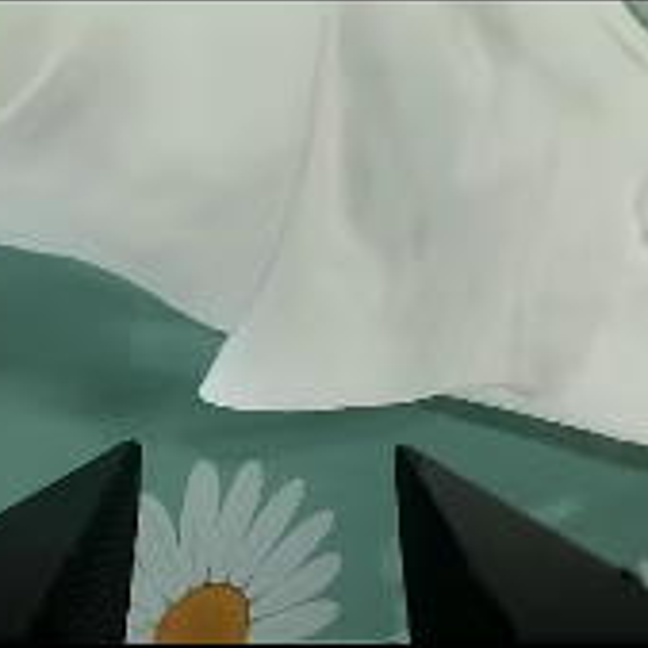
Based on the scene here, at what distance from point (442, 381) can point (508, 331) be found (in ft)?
0.126

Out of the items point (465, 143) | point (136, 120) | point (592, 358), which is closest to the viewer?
point (136, 120)

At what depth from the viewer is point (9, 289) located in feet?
0.762

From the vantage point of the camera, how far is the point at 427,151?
12.57 inches

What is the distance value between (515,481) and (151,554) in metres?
0.175

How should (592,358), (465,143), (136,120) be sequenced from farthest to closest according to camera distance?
(592,358)
(465,143)
(136,120)

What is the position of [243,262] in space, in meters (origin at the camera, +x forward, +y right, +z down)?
(0.278, -0.024, -0.019)

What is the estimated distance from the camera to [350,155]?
29.7 cm

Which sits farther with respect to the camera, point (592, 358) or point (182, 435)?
point (592, 358)

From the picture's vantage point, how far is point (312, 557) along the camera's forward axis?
321 mm

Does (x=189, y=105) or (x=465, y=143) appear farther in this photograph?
(x=465, y=143)

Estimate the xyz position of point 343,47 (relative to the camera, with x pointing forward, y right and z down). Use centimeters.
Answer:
(28.8, 0.6, -8.6)

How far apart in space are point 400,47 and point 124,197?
0.111 meters

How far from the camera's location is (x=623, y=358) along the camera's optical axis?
1.389ft

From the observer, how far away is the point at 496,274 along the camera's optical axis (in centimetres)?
35.5

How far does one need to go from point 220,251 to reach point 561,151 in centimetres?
16.2

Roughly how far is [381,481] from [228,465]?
2.78 inches

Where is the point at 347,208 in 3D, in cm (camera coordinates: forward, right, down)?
(30.0, 0.7, -3.7)

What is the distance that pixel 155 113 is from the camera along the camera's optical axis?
25.0 centimetres

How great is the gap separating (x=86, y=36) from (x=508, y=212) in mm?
179

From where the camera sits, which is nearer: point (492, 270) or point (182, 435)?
point (182, 435)

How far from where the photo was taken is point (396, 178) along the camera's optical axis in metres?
0.312

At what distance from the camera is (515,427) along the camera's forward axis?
38.3cm
